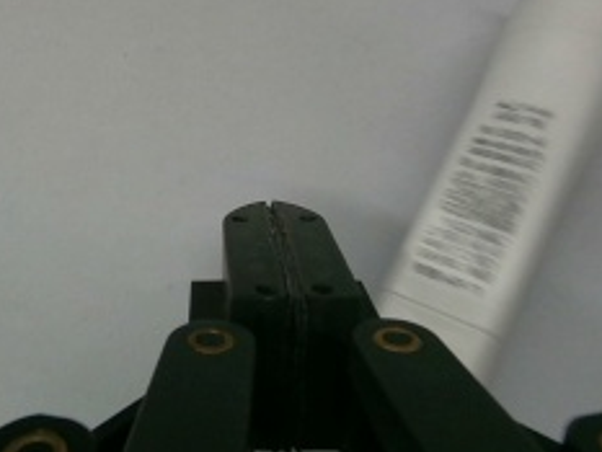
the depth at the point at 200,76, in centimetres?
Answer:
Roughly 13.3 centimetres from the viewpoint.
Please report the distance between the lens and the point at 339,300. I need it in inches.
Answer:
The point at 339,300 sits about 3.0 inches away.
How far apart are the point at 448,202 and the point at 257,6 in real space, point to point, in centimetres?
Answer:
They're about 6.7 centimetres apart.
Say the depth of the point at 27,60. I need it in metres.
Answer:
That's 0.138 metres.
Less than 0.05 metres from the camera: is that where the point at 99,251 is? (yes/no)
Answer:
no
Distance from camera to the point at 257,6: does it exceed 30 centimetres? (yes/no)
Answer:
no
